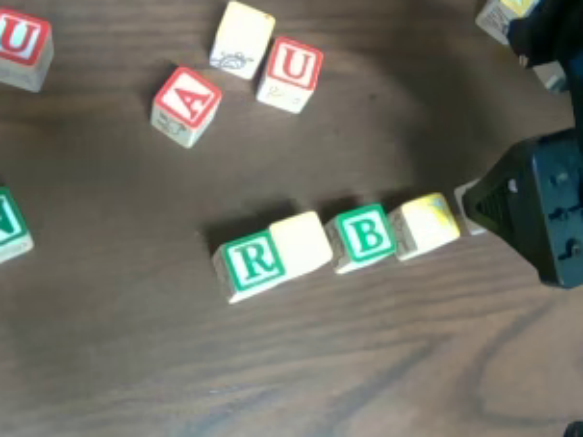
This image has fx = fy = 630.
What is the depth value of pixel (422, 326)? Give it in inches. 15.4 inches.
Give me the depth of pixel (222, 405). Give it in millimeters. 343 millimeters.
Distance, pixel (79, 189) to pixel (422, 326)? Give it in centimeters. 22.2 centimeters.
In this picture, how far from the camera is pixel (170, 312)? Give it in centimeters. 34.9 centimeters.
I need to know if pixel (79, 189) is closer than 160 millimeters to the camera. No.
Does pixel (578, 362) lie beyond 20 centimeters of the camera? Yes.
